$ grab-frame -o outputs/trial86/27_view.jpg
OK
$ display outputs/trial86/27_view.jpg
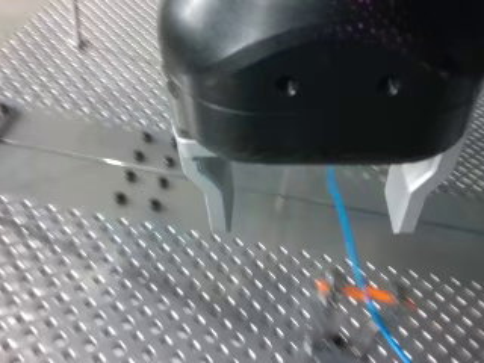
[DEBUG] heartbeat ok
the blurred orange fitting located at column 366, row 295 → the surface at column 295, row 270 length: 6.3 cm
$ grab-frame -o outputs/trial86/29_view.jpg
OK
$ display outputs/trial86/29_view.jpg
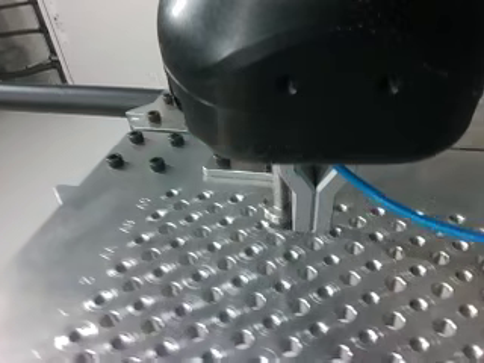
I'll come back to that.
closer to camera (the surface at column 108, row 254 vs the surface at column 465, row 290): the surface at column 465, row 290
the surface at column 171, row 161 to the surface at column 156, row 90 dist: 17.3 cm
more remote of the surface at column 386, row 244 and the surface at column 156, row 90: the surface at column 156, row 90
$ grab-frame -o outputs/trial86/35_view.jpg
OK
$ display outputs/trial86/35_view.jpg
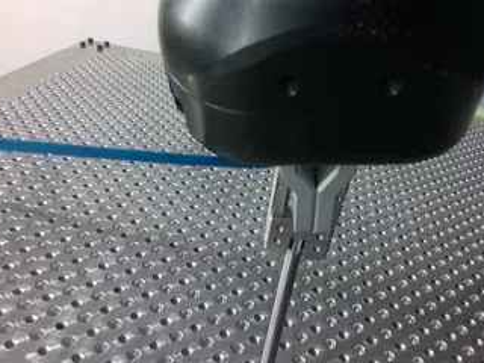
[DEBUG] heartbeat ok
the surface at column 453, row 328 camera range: 32.9 cm
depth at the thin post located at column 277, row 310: 24.2 cm
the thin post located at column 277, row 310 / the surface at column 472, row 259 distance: 25.6 cm
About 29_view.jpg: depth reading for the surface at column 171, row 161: 31.2 cm
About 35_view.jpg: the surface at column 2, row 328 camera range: 29.1 cm
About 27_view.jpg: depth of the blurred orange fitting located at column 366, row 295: 37.8 cm
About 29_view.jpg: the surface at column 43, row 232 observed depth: 26.6 cm
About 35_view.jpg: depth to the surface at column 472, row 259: 40.9 cm
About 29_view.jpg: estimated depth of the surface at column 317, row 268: 21.8 cm
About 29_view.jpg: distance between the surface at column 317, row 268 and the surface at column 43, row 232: 15.4 cm
